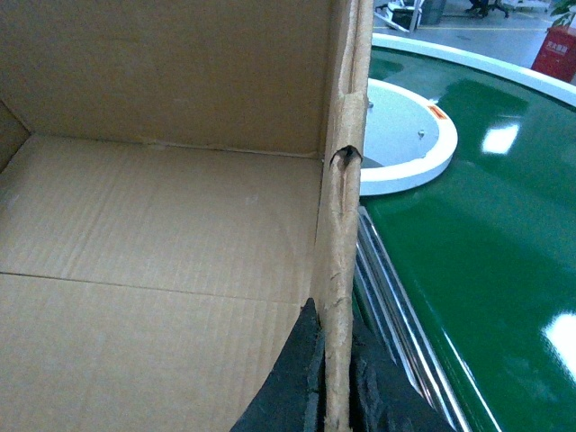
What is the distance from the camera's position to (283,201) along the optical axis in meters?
0.304

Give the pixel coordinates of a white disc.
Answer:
[400,135]

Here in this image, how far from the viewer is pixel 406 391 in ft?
0.217

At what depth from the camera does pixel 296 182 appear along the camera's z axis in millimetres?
313

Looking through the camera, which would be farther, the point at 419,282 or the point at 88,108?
the point at 419,282

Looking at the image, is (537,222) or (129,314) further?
(537,222)

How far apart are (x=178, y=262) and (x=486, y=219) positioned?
0.585m

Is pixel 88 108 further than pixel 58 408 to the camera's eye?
Yes

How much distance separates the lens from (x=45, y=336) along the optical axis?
248 mm

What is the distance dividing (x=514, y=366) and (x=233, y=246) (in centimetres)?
38.8

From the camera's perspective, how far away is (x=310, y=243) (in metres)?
0.284

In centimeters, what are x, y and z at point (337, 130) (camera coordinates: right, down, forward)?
(1.1, -2.4, 9.3)

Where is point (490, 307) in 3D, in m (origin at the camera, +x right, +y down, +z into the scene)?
(0.277, 0.119, 0.507)

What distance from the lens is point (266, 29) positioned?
224 millimetres

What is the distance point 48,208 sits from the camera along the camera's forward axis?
301 millimetres

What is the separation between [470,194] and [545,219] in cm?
13.7

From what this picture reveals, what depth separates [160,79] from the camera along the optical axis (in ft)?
0.890

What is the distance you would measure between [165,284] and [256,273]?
68 millimetres
